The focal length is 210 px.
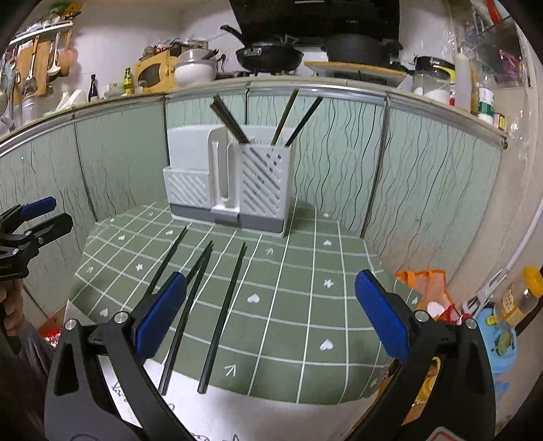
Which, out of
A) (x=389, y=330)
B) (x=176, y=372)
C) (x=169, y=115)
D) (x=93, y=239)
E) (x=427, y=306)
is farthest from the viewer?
(x=169, y=115)

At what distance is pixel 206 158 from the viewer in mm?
346

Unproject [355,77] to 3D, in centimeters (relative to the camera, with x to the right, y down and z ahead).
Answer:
(37.0, -59.7, 69.2)

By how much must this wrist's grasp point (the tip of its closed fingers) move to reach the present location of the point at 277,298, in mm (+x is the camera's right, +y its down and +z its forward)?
(9, 69, 128)

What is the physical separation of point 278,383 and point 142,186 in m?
0.931

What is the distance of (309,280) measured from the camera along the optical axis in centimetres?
28.6

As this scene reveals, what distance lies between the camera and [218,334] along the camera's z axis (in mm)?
207

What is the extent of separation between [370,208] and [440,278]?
1.150ft

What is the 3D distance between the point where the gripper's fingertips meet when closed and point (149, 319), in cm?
8.0

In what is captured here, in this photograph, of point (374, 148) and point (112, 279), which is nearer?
point (112, 279)

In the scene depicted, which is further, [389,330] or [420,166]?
[420,166]

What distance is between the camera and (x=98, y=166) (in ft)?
1.910

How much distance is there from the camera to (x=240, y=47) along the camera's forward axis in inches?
40.20

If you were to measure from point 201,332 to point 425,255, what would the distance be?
71.7 centimetres

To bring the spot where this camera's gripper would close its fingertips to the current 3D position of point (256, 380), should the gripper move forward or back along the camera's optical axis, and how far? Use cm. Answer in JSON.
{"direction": "forward", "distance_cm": 3.3}

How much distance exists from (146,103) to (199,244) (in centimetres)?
76.0

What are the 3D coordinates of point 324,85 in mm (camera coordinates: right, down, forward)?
(161, -380, 503)

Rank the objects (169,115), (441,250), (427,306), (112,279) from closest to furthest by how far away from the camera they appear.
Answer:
(112,279), (427,306), (441,250), (169,115)

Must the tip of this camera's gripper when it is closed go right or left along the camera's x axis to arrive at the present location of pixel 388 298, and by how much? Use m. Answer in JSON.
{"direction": "right", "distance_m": 0.053}

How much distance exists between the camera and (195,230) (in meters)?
0.379

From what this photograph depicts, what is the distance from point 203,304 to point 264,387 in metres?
0.130

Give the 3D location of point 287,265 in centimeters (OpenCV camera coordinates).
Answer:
(2.8, 7.4, 31.1)

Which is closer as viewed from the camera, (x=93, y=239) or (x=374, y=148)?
(x=93, y=239)

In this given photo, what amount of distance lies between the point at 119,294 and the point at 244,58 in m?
0.962

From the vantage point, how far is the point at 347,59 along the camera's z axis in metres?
0.594

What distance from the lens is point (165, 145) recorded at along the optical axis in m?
0.877

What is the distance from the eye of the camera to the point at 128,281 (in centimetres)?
25.5
